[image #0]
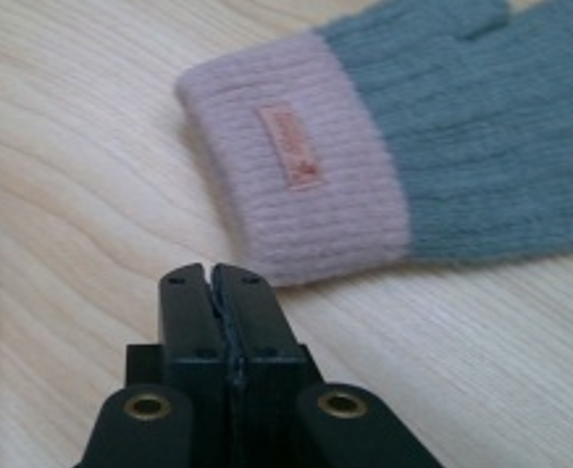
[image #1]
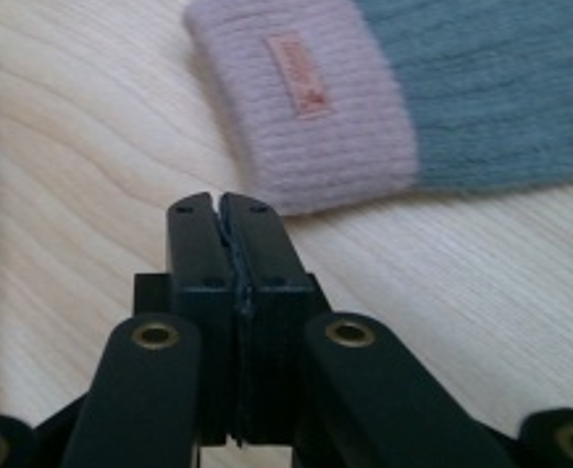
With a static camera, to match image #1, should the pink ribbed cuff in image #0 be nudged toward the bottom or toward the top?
toward the top
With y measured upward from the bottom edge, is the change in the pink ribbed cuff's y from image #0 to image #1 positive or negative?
positive
